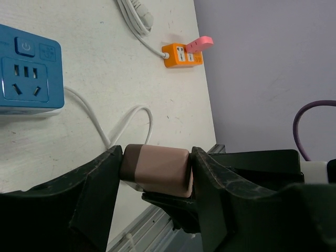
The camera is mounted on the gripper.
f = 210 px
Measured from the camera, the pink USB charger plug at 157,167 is 13.2 cm away.
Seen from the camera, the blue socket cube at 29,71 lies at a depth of 15.7 cm.
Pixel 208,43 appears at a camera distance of 47.8 cm.
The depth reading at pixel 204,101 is 66.0 cm.
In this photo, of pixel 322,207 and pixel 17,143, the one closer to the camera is pixel 322,207.
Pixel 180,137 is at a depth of 51.7 cm.
